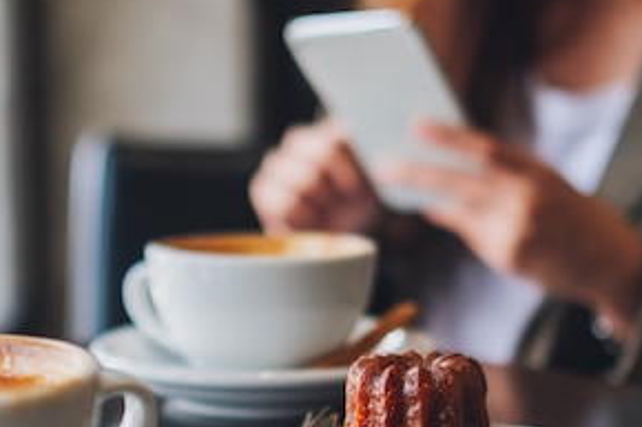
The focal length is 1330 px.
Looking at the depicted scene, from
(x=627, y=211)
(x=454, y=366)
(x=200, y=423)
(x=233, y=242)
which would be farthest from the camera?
(x=627, y=211)

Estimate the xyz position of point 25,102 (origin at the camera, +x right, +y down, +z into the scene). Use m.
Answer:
(-0.54, -0.21, 2.42)

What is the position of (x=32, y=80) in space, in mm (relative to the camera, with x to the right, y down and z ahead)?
(-536, -248, 2447)

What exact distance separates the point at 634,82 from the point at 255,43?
115 cm

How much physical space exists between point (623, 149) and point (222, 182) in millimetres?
402

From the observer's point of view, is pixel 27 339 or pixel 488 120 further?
pixel 488 120

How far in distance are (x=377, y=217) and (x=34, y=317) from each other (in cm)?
129

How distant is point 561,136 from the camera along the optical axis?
4.98ft

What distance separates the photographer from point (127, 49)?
97.6 inches

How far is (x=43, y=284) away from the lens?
251 cm

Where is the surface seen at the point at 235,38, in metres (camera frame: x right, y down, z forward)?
(-0.16, -0.32, 2.48)

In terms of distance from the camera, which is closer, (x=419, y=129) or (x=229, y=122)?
(x=419, y=129)

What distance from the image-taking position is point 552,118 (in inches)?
60.1

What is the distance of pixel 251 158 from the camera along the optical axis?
4.67 feet

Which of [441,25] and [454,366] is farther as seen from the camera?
[441,25]

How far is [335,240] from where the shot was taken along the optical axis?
0.86 metres

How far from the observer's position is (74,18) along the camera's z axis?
2480 millimetres

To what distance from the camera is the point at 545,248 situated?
110 centimetres

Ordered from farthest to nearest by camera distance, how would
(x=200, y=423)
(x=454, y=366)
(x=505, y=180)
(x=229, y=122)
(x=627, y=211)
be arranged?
(x=229, y=122) > (x=627, y=211) > (x=505, y=180) > (x=200, y=423) > (x=454, y=366)

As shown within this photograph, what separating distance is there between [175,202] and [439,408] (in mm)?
843

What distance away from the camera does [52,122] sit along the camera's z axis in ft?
8.17

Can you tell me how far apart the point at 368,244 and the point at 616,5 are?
0.87 metres

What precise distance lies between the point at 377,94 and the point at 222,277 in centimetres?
40
